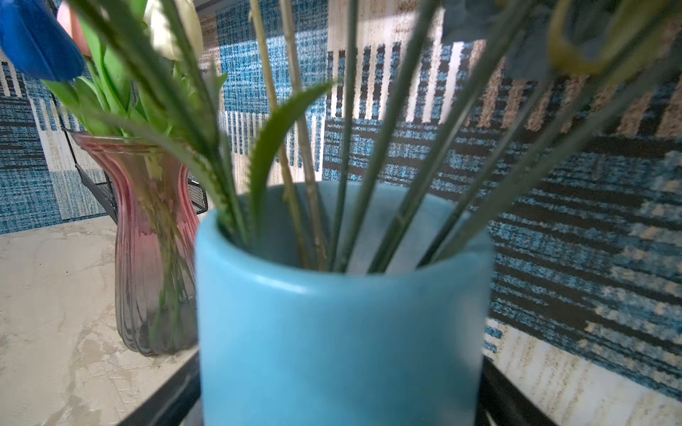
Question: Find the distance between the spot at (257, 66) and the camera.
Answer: About 32.1cm.

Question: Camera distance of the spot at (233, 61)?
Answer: That's 34.7cm.

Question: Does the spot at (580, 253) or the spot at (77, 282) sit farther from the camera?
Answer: The more distant is the spot at (77, 282).

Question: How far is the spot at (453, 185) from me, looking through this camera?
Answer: About 20.3cm.

